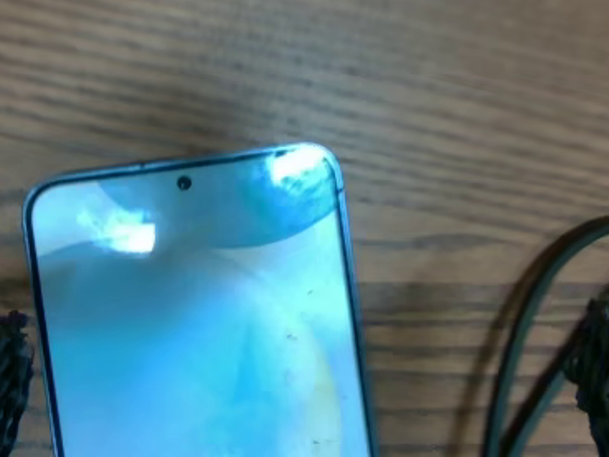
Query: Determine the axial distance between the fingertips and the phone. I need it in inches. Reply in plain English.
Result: Around 1.3 inches to go.
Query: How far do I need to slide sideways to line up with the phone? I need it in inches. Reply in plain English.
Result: That's 0.9 inches to the left.
